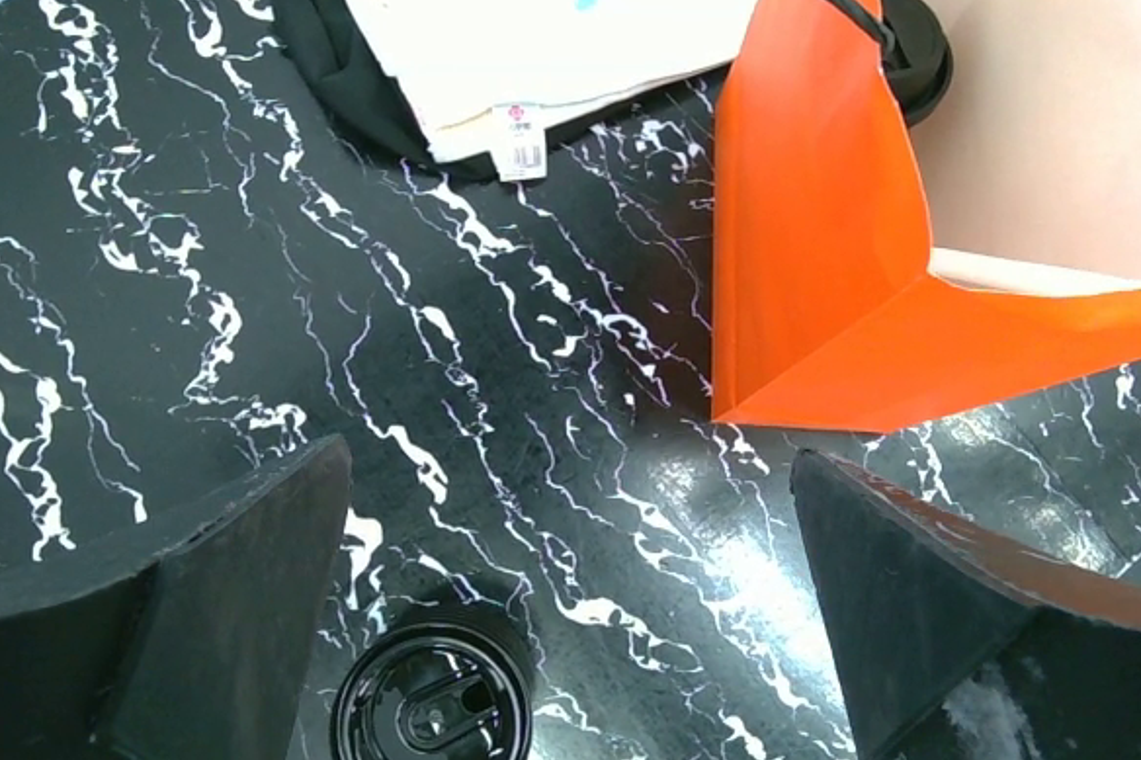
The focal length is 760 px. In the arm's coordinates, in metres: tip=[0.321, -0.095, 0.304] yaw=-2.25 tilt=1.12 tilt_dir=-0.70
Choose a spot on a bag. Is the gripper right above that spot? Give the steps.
Bag: pixel (1005, 299)
Spot straight below the gripper: (554, 527)
Offset right in the picture ~ 0.113 m
Offset up in the picture ~ 0.049 m
Picture right, in the arm's axes = (cos(yaw), sin(yaw)) = (cos(-2.25), sin(-2.25)) = (-0.628, -0.778)
Picture up, in the arm's axes = (-sin(yaw), cos(yaw)) = (0.778, -0.628)
Move = offset right * picture right + offset up * picture up = 0.113 * (-0.628, -0.778) + 0.049 * (0.778, -0.628) = (-0.033, -0.119) m
Goal = tip + move = (0.321, -0.095) + (-0.033, -0.119) = (0.288, -0.214) m
Distance to move = sqrt((-0.033)**2 + (-0.119)**2) = 0.123 m
Lined up (within 0.02 m)? 0.123 >= 0.02, so no
